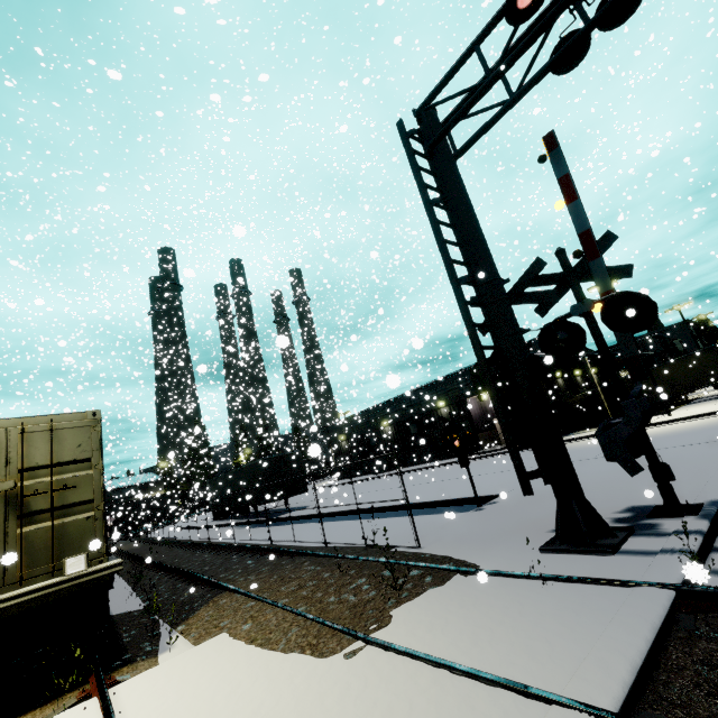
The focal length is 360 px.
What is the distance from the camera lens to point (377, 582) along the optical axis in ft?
20.0

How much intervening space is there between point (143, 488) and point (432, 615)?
76.3m

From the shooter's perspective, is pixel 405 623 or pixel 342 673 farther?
pixel 405 623

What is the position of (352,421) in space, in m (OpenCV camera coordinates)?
(-0.84, 8.44, 48.66)

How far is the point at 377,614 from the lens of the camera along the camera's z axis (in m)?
4.97

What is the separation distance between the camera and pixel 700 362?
27906mm

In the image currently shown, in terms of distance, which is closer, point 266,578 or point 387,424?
point 266,578

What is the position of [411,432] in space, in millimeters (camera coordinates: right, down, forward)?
(5862, 8258, 40344)

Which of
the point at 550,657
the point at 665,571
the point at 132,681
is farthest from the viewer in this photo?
the point at 132,681

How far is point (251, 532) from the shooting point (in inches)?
854

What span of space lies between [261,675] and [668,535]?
19.0 ft

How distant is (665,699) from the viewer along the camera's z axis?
8.79 feet

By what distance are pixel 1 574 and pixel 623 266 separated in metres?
11.4

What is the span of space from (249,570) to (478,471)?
15632mm

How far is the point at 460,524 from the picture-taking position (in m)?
8.84

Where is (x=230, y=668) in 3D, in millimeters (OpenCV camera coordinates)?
(-1620, 3898, 4527)

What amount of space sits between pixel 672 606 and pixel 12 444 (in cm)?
923

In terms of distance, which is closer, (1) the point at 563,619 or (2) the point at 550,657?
(2) the point at 550,657

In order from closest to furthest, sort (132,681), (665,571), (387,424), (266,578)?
(665,571), (132,681), (266,578), (387,424)

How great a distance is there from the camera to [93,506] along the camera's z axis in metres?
6.28

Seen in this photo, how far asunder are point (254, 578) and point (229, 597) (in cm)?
124

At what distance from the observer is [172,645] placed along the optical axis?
20.2ft

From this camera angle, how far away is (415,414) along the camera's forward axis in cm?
3981
